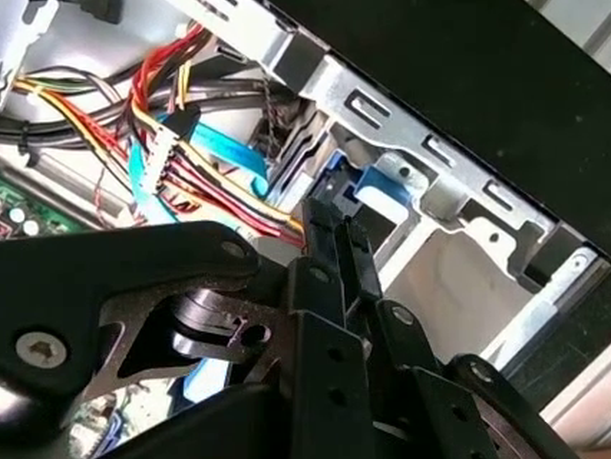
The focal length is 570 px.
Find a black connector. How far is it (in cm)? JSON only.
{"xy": [99, 3], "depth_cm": 28.3}
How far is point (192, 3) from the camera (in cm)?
13.9
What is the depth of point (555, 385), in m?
0.18
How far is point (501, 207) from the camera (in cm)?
16.2
